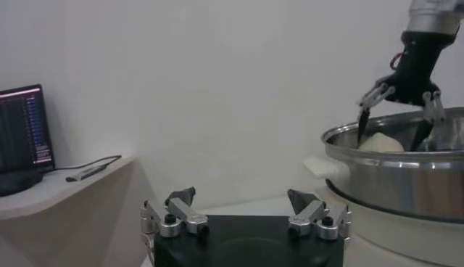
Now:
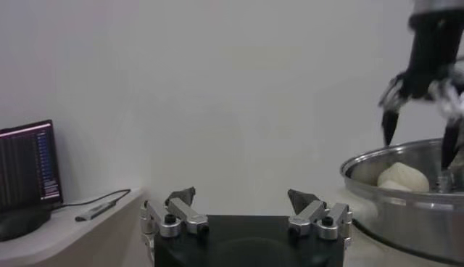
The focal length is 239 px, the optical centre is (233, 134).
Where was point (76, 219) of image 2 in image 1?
[67, 179]
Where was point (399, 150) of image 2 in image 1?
[379, 122]
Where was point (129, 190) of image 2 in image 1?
[120, 156]
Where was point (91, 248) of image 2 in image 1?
[85, 211]
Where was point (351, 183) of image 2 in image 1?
[331, 148]
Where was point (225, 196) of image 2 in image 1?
[215, 165]
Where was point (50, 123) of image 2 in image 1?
[39, 88]
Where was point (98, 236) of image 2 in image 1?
[91, 200]
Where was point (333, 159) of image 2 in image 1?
[321, 132]
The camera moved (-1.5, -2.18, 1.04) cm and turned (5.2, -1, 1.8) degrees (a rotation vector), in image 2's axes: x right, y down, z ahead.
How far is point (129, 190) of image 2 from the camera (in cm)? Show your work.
Same point in image 1: (120, 156)
Lens distortion: small
Corrected for the turn = (120, 156) rotated by (-5.2, 1, -1.8) degrees = (125, 181)
Shift in y = 181 - 190 = -9 px, too small to triangulate
Depth: about 65.4 cm
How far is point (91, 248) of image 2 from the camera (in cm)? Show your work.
Same point in image 1: (85, 211)
Lens distortion: small
Corrected for the turn = (85, 211) rotated by (-5.2, 1, -1.8) degrees = (89, 239)
Shift in y = 239 - 248 = -9 px, too small to triangulate
Depth: about 72.4 cm
